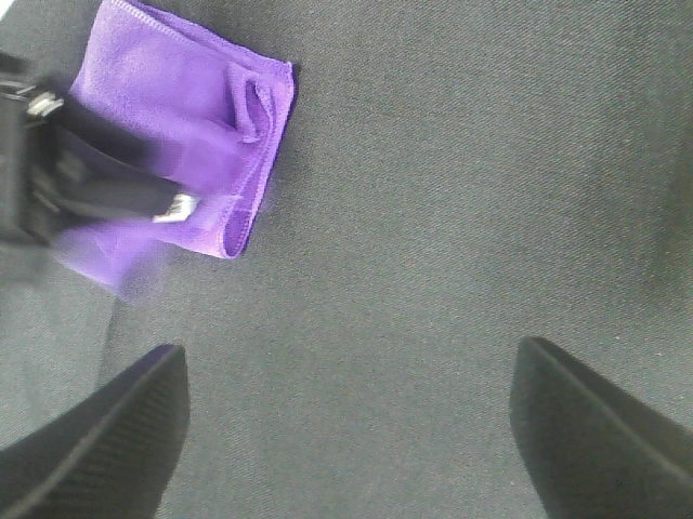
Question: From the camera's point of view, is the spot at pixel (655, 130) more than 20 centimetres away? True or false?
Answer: True.

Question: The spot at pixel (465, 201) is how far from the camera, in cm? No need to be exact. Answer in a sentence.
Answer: The spot at pixel (465, 201) lies at roughly 34 centimetres from the camera.

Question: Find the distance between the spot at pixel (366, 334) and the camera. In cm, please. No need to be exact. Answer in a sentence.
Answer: In camera coordinates, the spot at pixel (366, 334) has a depth of 36 centimetres.

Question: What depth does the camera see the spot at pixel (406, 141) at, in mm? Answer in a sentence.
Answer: Along the camera's viewing axis, the spot at pixel (406, 141) is 347 millimetres out.

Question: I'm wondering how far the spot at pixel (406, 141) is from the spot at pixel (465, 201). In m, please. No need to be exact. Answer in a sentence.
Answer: The actual distance between the spot at pixel (465, 201) and the spot at pixel (406, 141) is close to 0.05 metres.

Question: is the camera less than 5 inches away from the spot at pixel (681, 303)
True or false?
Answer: False.

